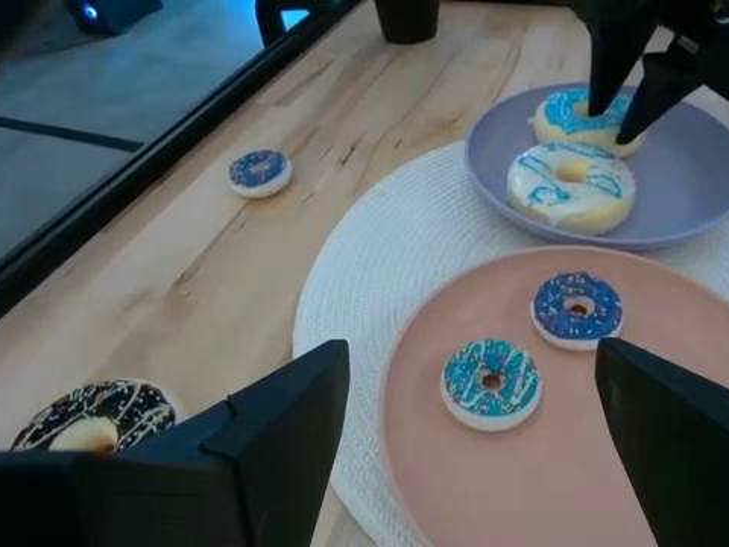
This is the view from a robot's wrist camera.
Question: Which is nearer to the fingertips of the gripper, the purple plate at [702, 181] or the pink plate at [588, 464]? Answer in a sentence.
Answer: Go with the pink plate.

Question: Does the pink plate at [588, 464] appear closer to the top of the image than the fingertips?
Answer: No.

